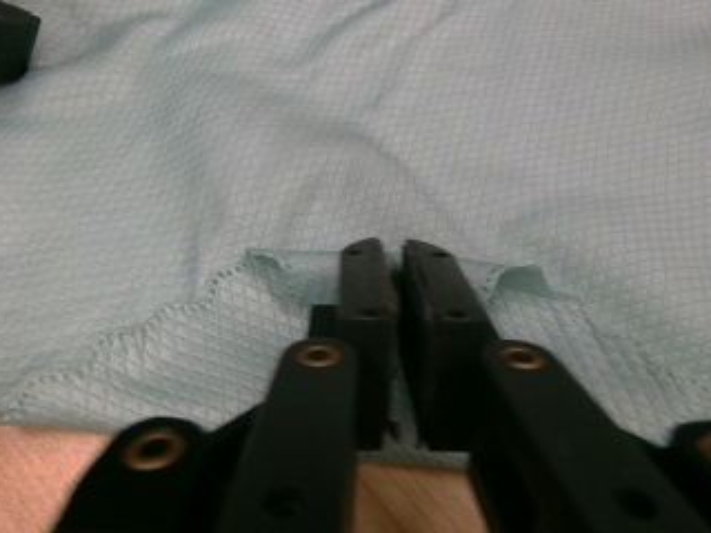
Let me know the depth of point column 247, row 340. Roughly is fine.
Answer:
Point column 247, row 340 lies at roughly 0.09 meters from the camera.
Which of point column 421, row 252 or the cloth seen at column 503, row 123 is the shorter distance from the camera?
Answer:
Of point column 421, row 252 and the cloth seen at column 503, row 123, nearest the camera position is point column 421, row 252.
what's the gap in depth from point column 445, row 416 to point column 538, row 296
Roughly is fine.
Answer:
The distance from the camera to point column 538, row 296 minus the distance to point column 445, row 416 comes out to 0.03 meters.
What distance is there between point column 421, row 252 and the cloth seen at column 503, row 123? Roughly is fine.
Answer:
The direct distance between point column 421, row 252 and the cloth seen at column 503, row 123 works out to 0.06 meters.
For this image, determine the depth of point column 403, row 443. Roughly is fine.
Answer:
The range from the camera to point column 403, row 443 is 0.09 meters.
Where along the depth axis is point column 441, row 505, counting from the camera? Roughly is fine.
Answer:
The distance between the lens and point column 441, row 505 is 0.10 meters.
